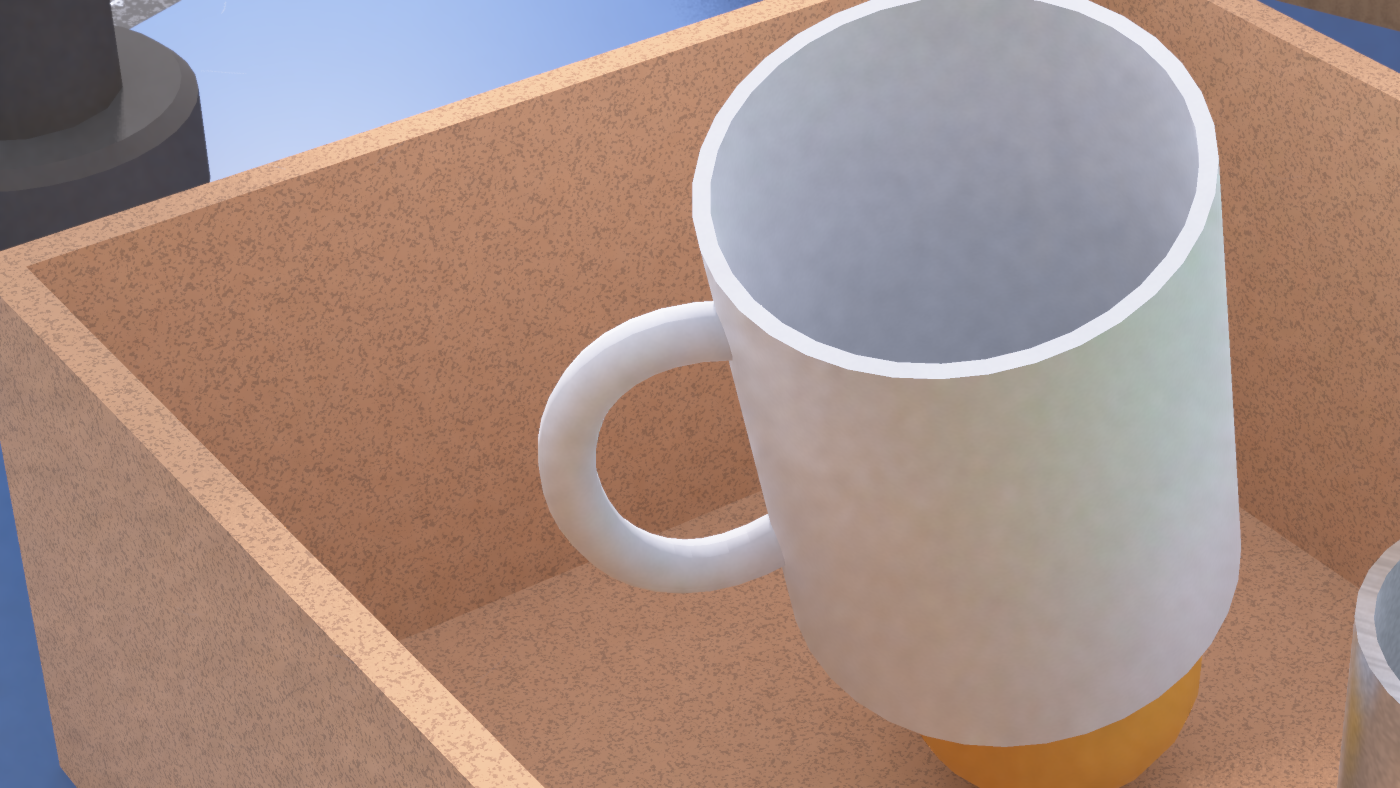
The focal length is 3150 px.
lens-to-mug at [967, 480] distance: 20 inches
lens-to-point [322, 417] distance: 25 inches
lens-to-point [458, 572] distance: 27 inches
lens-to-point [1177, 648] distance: 22 inches
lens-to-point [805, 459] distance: 20 inches
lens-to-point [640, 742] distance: 25 inches
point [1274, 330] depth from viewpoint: 26 inches
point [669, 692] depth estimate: 26 inches
